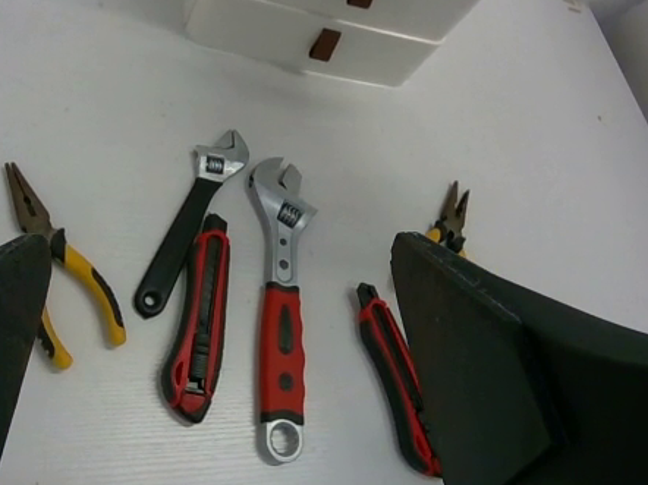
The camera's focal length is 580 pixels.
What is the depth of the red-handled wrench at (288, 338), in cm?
49.2
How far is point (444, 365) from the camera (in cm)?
11.2
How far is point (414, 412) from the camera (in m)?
0.45
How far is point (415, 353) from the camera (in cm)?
13.0
